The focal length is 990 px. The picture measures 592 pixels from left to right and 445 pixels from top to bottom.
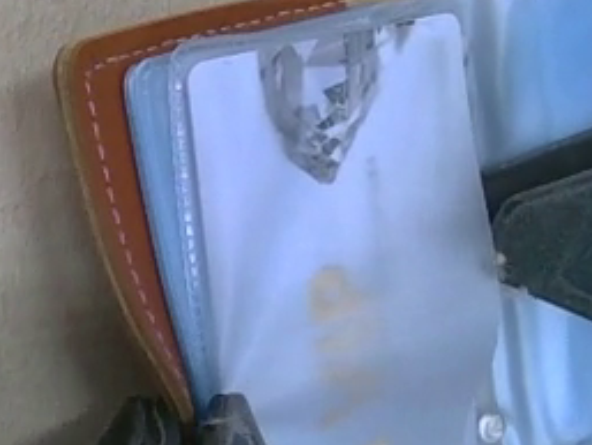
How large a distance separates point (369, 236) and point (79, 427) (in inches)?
2.12

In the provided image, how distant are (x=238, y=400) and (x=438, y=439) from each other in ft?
0.160

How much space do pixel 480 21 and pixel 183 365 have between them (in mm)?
75

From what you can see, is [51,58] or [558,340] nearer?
[51,58]

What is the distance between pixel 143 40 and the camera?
13.7cm

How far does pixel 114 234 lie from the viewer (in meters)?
0.132

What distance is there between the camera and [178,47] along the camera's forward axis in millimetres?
136

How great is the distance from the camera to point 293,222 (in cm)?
14.6

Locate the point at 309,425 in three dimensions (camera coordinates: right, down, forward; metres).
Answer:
(0.002, 0.032, 0.154)

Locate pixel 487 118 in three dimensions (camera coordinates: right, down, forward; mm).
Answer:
(32, -17, 169)

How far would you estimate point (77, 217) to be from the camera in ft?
0.477

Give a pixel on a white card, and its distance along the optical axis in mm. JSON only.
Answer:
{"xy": [335, 266], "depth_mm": 152}

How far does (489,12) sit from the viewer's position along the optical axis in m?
0.167

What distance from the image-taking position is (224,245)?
14.0cm

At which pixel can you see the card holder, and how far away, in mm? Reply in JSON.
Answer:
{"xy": [100, 151], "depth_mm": 129}

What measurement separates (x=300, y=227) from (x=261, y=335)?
1.7 centimetres

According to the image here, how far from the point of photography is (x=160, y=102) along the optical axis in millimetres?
132
